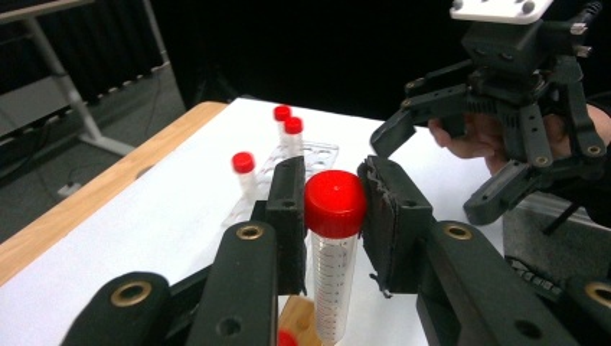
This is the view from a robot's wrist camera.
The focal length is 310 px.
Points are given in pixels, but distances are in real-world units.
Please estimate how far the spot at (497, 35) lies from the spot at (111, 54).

They're about 98.1 in apart.

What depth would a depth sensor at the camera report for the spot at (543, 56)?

It's roughly 7.5 in from the lens.

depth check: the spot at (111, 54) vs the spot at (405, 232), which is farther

The spot at (111, 54), I'd say.

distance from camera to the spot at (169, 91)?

Maybe 85.0 in.

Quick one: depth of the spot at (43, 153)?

About 65.8 in.

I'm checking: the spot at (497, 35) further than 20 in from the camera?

no

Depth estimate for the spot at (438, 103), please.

9.4 in from the camera.

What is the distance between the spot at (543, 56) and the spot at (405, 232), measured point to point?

Estimated: 7.7 in.

